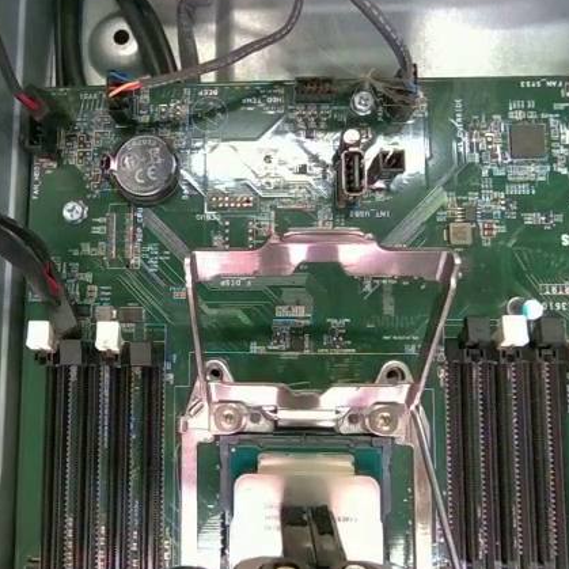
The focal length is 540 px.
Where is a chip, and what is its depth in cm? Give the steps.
Position in the image: (526, 136)
Opposite edges: (509, 141), (545, 141)
Apparent size = 545 − 509 = 36 px
Actual size ≈ 1.1 cm
Depth = focal length × actual size ÷ apparent size = 540 × 1.1 ÷ 36 = 16.5 cm
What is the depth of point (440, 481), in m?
0.16
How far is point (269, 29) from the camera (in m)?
0.19
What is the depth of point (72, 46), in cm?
19.9
